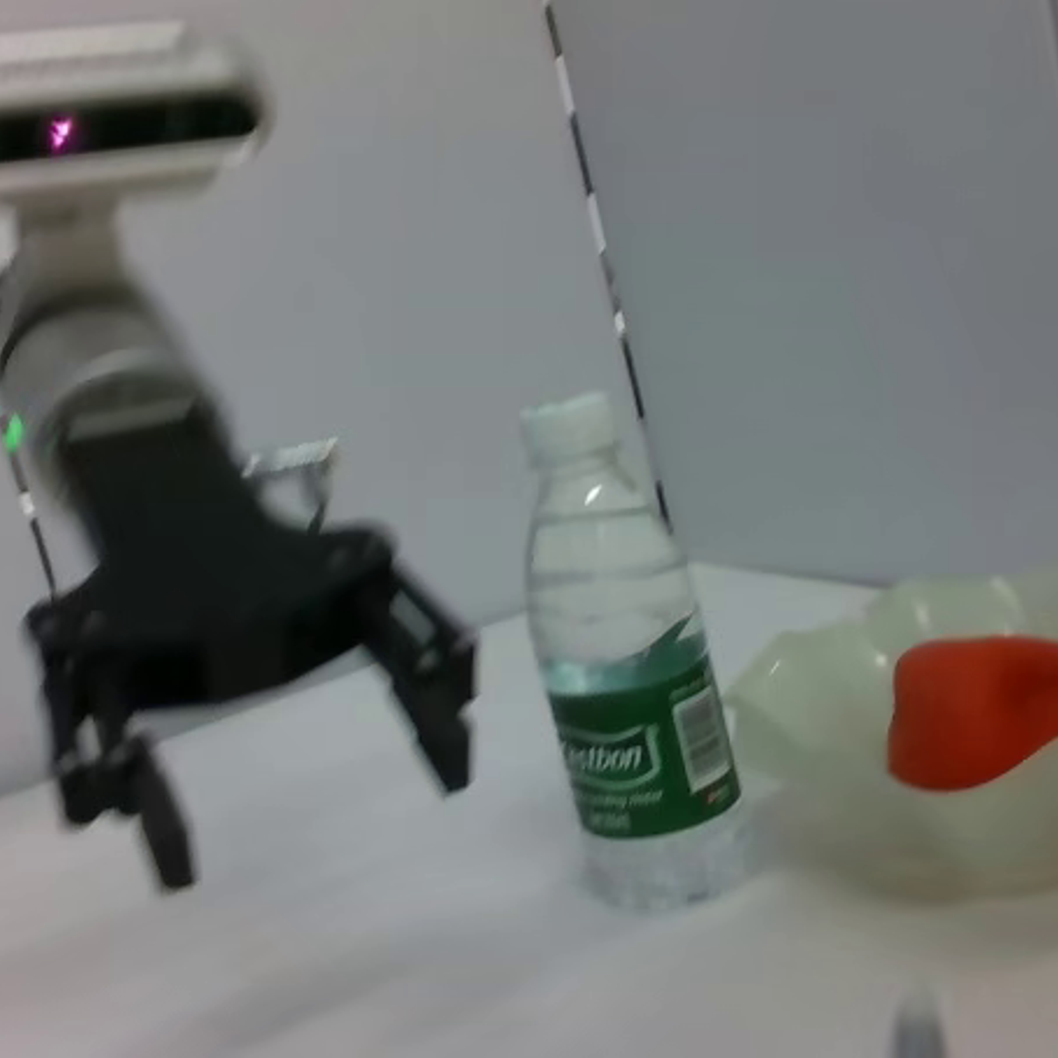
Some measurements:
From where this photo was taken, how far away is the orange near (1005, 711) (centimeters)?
45.9cm
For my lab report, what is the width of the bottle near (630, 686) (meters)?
0.058m
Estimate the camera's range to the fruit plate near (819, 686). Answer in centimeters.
55.1cm
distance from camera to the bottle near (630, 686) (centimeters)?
46.4cm
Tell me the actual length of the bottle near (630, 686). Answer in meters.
0.175m
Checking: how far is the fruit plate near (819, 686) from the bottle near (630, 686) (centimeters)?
11.8cm
